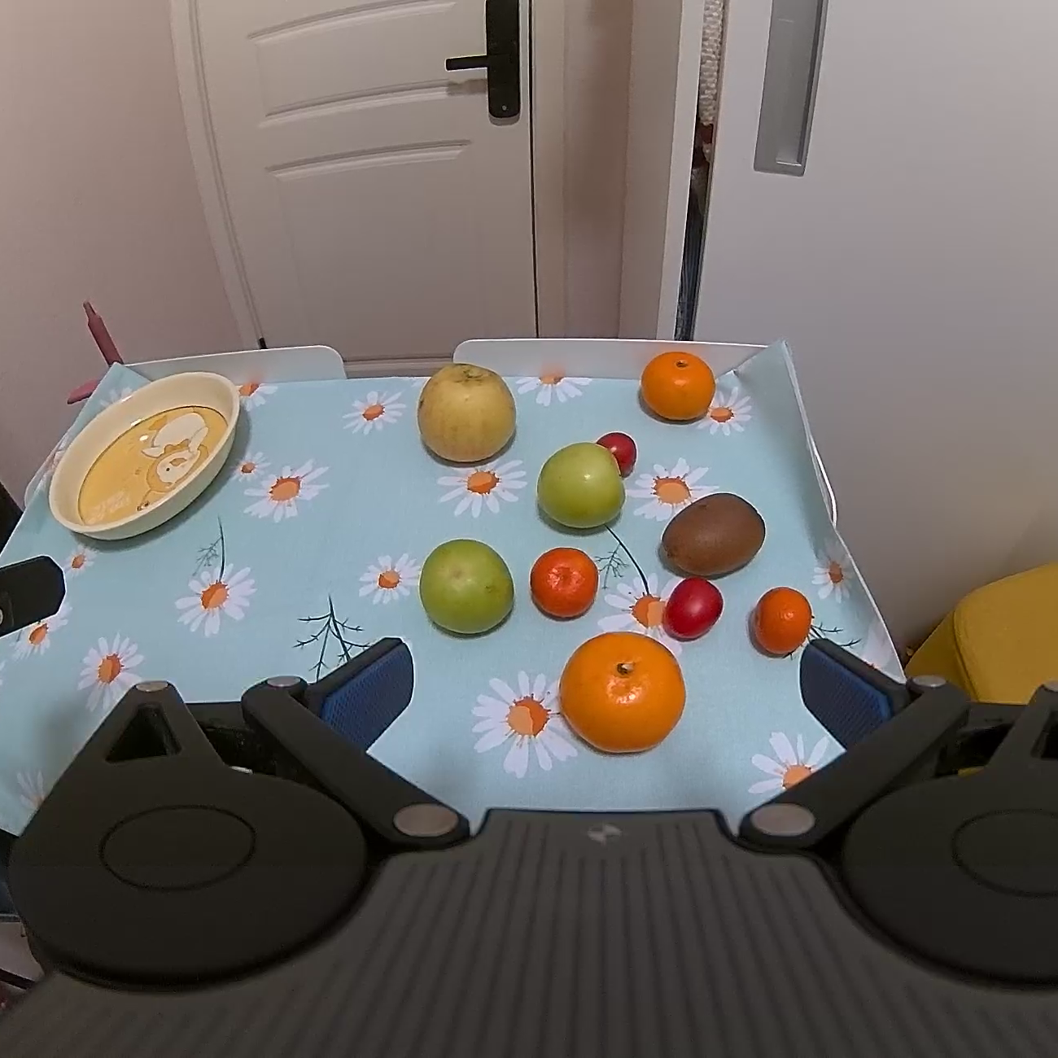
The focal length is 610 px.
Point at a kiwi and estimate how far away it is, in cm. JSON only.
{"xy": [717, 534], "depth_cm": 36.0}
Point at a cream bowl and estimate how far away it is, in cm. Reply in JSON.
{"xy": [184, 487], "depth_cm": 37.1}
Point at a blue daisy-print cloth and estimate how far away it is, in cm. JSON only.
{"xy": [297, 560], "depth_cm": 37.6}
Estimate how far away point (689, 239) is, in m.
0.51
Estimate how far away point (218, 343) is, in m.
1.33
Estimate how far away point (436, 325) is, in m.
1.45
